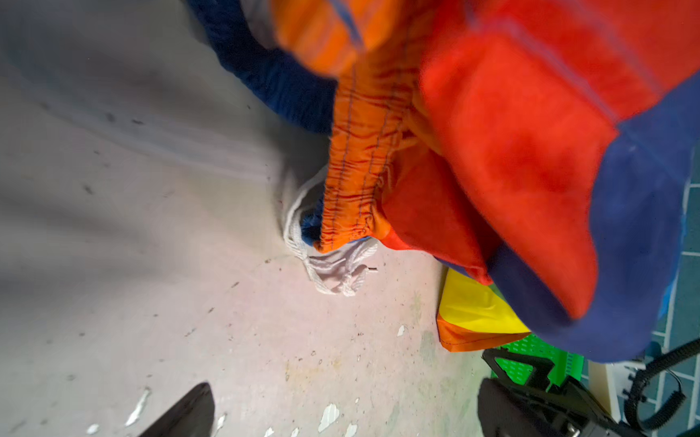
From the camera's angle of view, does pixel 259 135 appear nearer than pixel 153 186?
No

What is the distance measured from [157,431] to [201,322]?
0.263 feet

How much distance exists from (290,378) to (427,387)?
0.217m

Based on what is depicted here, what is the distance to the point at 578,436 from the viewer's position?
22.5 cm

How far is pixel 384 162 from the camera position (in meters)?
0.106

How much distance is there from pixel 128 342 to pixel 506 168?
0.537ft

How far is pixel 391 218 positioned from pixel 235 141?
0.308 ft

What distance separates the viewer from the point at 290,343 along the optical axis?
18.2cm

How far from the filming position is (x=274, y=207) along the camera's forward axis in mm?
167

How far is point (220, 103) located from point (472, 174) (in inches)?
5.08

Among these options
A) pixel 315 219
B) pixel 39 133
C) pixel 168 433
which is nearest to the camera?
pixel 168 433

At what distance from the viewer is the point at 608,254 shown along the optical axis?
3.00 inches

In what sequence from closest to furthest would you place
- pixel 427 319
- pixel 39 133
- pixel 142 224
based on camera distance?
pixel 39 133 < pixel 142 224 < pixel 427 319

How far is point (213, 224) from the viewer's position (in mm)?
143

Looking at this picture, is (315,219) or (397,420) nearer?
(315,219)

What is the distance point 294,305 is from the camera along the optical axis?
0.597 ft

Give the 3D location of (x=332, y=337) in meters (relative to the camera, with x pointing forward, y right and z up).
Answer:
(0.209, -0.014, -0.088)

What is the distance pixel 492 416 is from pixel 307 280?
0.429 ft

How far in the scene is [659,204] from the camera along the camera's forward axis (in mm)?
71

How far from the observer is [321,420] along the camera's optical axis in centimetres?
20.8

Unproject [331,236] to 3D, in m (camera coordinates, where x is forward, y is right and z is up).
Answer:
(0.148, -0.010, -0.010)

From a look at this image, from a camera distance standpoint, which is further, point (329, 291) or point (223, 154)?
point (329, 291)

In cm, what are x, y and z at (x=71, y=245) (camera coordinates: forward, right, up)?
(10.6, -11.1, -1.0)
